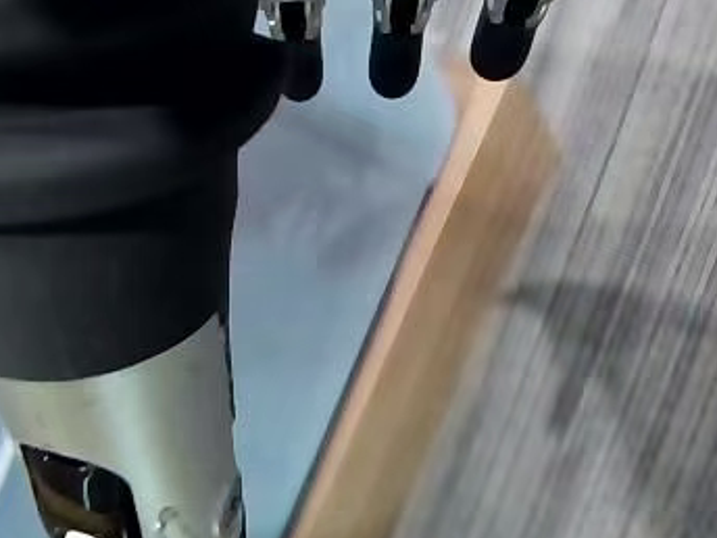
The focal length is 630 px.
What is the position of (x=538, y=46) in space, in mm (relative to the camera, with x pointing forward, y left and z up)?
(635, -178, 221)

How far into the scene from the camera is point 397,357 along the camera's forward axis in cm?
51.9

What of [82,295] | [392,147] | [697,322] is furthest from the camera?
[697,322]

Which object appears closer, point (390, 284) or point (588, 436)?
point (390, 284)

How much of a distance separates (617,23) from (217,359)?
2.095 ft

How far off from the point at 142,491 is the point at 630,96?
616 millimetres

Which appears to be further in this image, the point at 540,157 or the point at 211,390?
the point at 540,157

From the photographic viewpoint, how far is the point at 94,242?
59mm

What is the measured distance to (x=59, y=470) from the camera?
0.08 metres

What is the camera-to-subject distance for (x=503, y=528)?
597mm

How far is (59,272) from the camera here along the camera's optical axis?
5.9cm

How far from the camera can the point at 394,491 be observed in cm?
62.2

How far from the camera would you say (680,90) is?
1.904 ft

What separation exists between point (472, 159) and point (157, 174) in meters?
0.46

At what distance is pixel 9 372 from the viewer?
2.64 inches

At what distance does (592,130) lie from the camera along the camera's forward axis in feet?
1.99

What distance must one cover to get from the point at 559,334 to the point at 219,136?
0.57m

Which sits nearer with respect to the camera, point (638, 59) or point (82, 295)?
point (82, 295)

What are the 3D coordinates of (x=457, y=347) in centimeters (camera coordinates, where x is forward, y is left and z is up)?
(62.9, -9.5, -7.4)

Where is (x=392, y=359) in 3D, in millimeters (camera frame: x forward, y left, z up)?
(516, -27, -71)

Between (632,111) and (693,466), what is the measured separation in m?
0.30

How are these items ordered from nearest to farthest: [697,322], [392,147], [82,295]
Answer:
[82,295] → [392,147] → [697,322]
